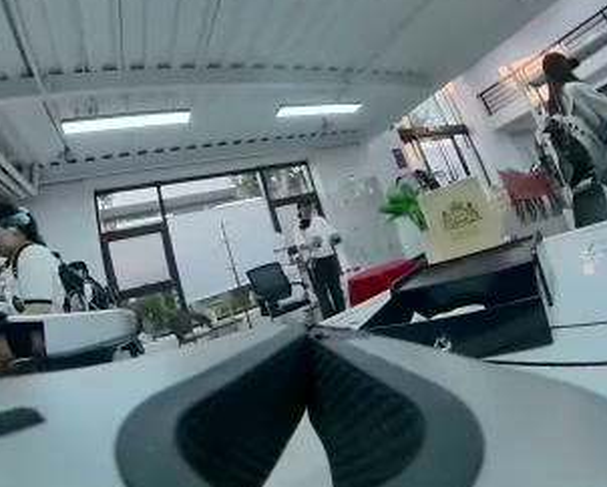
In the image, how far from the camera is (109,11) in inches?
60.23

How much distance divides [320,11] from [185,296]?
3.862 metres

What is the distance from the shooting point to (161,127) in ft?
11.260

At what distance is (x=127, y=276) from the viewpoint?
154.93 inches

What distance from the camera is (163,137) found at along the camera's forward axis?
3.704m

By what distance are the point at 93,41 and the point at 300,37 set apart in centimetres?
189.1

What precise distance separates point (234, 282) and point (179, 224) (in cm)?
114.5

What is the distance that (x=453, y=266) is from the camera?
53.4cm

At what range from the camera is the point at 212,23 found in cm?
200.9

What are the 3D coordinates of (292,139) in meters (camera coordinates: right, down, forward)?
(-0.189, -1.715, 4.831)

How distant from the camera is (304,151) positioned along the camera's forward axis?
4804 millimetres

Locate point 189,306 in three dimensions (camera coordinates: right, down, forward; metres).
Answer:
(-1.554, 0.912, 4.140)

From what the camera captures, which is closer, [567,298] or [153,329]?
[567,298]

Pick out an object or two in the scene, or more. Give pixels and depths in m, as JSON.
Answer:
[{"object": "box", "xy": [479, 296], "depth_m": 0.432}]

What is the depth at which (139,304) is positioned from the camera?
393.4 centimetres

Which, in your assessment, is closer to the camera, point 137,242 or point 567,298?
point 567,298

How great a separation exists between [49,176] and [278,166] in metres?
3.391

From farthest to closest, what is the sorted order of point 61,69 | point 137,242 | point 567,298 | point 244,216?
point 244,216 > point 137,242 > point 61,69 > point 567,298
